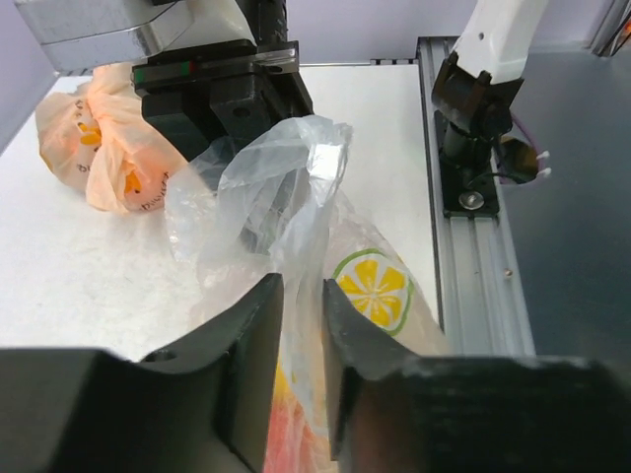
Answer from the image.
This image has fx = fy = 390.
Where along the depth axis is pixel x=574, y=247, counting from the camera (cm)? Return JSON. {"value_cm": 45.2}
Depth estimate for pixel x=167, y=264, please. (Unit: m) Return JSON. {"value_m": 0.493}
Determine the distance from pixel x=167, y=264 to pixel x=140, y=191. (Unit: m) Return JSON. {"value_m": 0.103}
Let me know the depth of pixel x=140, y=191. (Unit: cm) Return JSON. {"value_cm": 50.5}
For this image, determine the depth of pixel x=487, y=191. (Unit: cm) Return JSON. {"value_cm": 49.8}
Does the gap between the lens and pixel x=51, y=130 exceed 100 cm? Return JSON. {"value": false}
